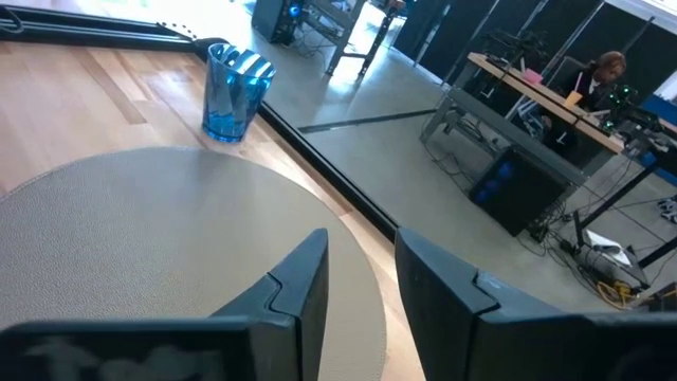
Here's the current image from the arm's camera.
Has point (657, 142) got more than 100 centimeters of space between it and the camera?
yes
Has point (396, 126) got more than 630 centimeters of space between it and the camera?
no
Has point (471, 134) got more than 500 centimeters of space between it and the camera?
no
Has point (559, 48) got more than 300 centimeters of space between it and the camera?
yes
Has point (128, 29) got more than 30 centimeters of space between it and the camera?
yes
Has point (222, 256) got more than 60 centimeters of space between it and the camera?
no
